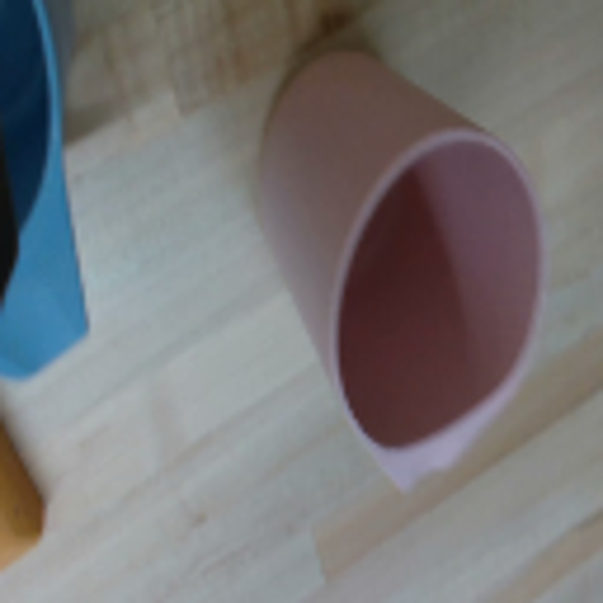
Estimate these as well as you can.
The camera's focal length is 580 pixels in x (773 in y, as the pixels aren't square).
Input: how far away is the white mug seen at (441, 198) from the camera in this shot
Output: I can't tell, because I don't see any white mug.
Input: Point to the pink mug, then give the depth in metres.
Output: (412, 285), 0.258 metres
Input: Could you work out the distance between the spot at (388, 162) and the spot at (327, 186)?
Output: Approximately 0.025 metres.
